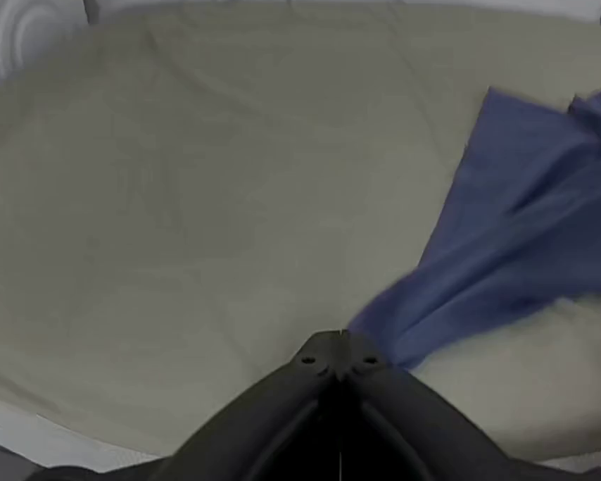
Query: Estimate the distance between the camera and point (x=580, y=151). I need it in cm.
Result: 39.0
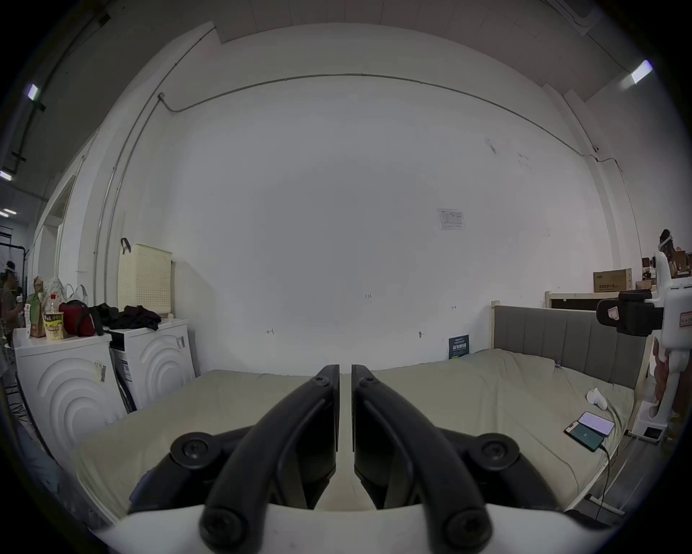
Query: Estimate the distance between the camera and point (x=220, y=260). I need it in cm.
Result: 128.2
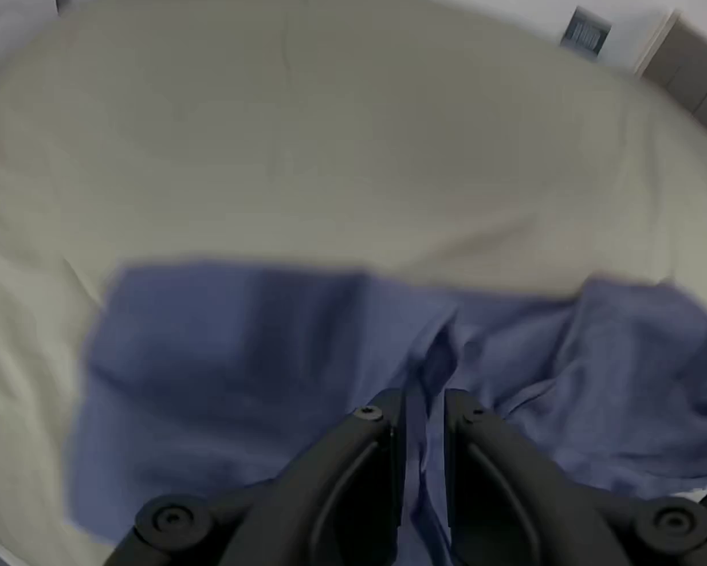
Query: Estimate the distance between the camera and point (x=337, y=193). I need it in cm.
Result: 22.5
